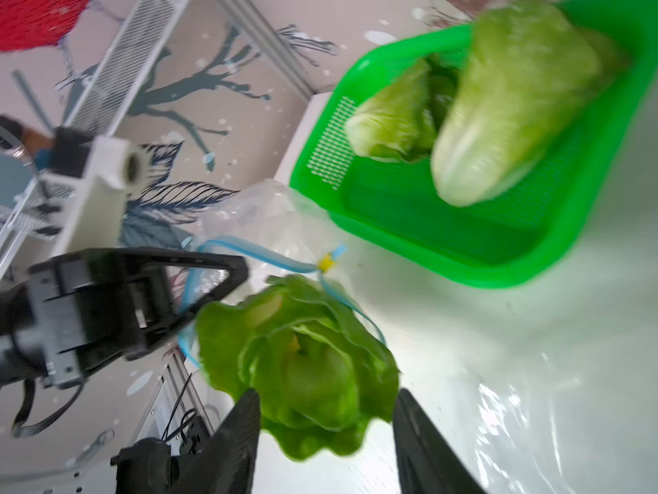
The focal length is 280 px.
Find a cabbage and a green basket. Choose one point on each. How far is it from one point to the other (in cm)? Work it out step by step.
Cabbage: pixel (542, 64), depth ≈ 21.3 cm
Green basket: pixel (367, 194), depth ≈ 46.6 cm
Difference across the image ≈ 10.8 cm
Depth difference = 46.6 - 21.3 = 25.3 cm
Distance = √(difference across the image² + depth difference²) = √(10.8² + 25.3²) = 27.5 cm
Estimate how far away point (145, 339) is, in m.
0.177
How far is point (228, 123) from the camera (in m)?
0.669
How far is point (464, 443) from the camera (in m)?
0.270
